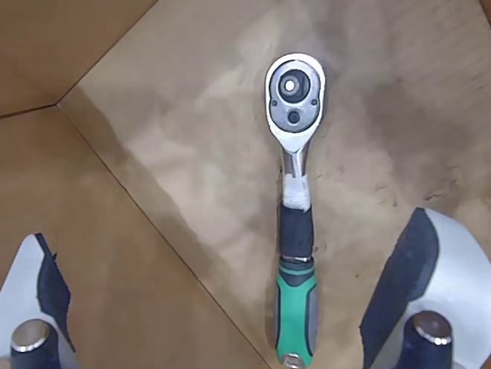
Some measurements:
Say the depth of the green handle at (294, 314). Answer in centimeters. No need to be exact.
Answer:
I'd say 23 cm.
Would a 6 cm slot accommodate the green handle at (294, 314) widthwise? Write 1 for yes and 0 for no.
Answer:
1
